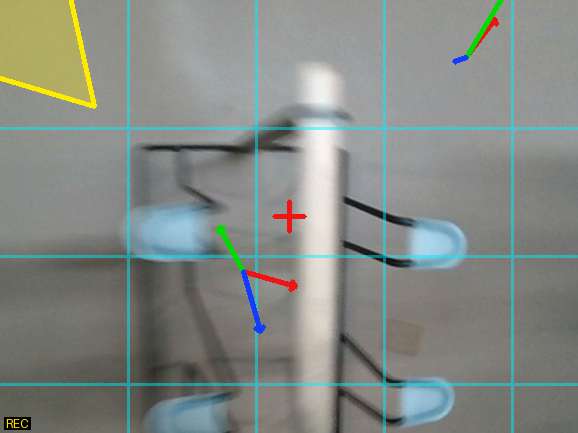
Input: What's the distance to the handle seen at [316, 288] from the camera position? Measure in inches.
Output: 8 in.
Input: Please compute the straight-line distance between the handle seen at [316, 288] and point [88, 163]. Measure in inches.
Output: 8 in.
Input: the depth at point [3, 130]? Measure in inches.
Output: 13 in.
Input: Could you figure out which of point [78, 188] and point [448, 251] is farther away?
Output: Point [78, 188].
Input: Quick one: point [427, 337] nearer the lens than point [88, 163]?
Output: No.
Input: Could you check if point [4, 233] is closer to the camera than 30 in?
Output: Yes.
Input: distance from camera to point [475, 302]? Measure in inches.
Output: 16 in.
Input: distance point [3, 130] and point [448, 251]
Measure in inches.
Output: 10 in.
